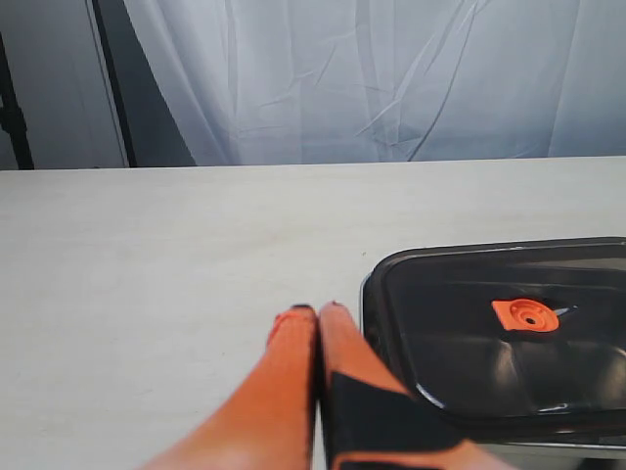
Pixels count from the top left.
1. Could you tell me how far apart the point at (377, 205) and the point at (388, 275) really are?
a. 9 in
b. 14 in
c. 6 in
a. 9 in
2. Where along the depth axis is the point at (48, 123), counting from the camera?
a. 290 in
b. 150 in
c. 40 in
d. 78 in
c. 40 in
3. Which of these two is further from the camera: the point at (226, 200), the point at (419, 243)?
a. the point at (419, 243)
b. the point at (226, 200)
b. the point at (226, 200)
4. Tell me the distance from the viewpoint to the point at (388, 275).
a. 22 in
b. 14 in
b. 14 in
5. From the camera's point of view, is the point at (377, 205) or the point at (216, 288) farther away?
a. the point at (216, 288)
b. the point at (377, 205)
b. the point at (377, 205)
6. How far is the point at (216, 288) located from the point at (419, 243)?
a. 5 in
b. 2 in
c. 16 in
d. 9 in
d. 9 in
